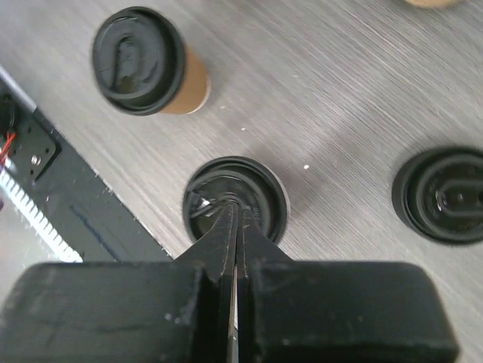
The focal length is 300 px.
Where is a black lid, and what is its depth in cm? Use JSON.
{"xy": [138, 51], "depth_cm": 23.6}
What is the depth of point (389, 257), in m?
0.30
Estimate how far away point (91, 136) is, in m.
0.38
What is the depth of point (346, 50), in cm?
29.8
